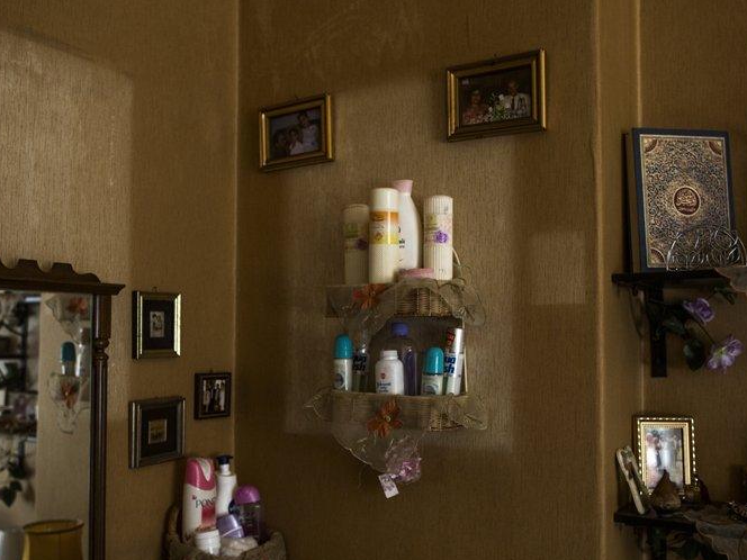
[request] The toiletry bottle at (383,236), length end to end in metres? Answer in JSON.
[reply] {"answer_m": 0.20}
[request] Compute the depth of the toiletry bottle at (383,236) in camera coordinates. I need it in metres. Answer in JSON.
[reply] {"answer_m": 1.78}
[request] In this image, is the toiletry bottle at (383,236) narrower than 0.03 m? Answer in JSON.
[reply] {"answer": false}
